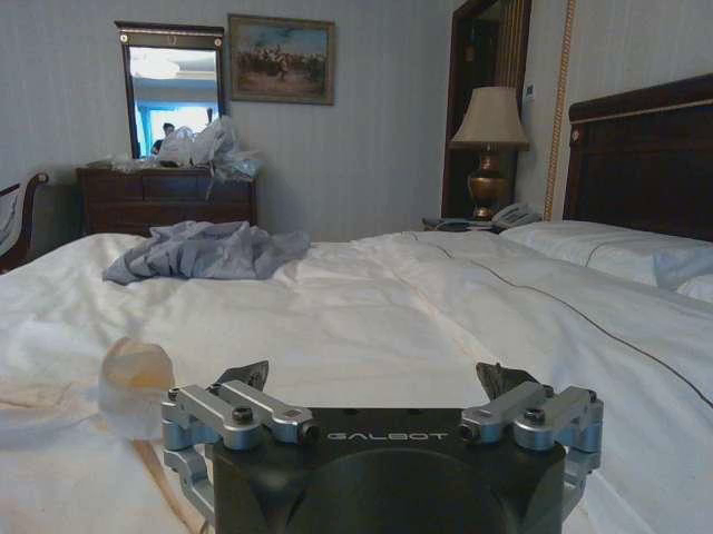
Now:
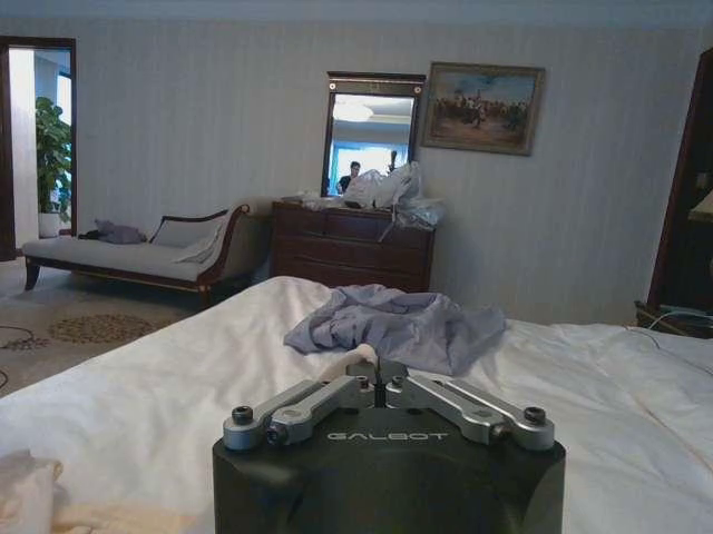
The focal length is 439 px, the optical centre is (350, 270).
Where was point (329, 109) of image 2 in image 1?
[124, 64]
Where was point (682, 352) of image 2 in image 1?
[430, 239]
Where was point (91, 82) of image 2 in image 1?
out of view
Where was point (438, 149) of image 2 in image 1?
[247, 103]
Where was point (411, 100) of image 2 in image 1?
[213, 54]
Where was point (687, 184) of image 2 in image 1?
[456, 122]
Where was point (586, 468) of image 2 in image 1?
[341, 308]
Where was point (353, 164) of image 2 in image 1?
[166, 125]
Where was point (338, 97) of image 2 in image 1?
[132, 50]
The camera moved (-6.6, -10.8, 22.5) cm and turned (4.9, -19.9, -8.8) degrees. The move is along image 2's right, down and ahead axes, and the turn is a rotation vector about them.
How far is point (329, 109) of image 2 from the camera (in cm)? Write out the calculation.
Same point in image 1: (124, 64)
Lens distortion: small
Without the rotation = (124, 64) rotated by (-4.9, 19.9, 8.8) degrees = (324, 108)
Shift in x = 324 - 329 = -5 px, too small to triangulate
Depth ≈ 340.3 cm
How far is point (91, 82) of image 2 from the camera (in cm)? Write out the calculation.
Same point in image 1: out of view, so can't triangulate
Depth ≈ 385.7 cm
